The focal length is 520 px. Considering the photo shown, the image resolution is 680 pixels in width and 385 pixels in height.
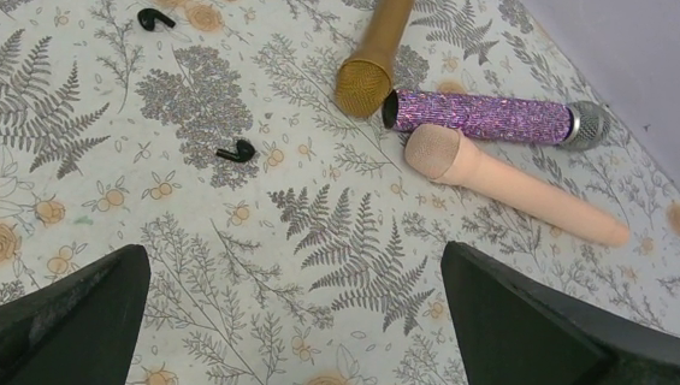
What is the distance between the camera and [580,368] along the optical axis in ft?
0.26

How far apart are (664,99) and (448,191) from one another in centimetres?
29.6

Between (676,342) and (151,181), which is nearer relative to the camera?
(676,342)

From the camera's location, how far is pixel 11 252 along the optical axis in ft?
1.07

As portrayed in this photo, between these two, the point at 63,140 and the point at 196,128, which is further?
the point at 196,128

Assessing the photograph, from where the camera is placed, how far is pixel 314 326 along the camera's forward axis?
390 mm

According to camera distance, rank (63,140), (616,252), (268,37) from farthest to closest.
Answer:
(616,252), (268,37), (63,140)

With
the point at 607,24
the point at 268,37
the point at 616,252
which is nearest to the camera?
the point at 268,37

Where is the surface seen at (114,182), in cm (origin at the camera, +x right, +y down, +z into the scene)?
(-16.5, -0.7, 36.9)

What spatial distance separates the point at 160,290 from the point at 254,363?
0.275 ft

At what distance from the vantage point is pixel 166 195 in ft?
1.25

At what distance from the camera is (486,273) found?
0.12 metres

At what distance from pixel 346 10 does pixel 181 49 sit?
6.87 inches

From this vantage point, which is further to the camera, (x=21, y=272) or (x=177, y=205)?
(x=177, y=205)

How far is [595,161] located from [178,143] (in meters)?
0.43

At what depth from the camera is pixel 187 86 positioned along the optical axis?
1.373 ft

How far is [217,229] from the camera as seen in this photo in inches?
15.22

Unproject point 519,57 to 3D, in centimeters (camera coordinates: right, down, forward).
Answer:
(19.5, -14.9, 58.7)

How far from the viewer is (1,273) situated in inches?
12.59

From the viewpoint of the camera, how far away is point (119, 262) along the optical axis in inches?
4.82

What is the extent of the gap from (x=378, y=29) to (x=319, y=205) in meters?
0.17

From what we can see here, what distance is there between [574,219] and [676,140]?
21.3cm

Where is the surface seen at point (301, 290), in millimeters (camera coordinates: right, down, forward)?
(-30, 75, 396)
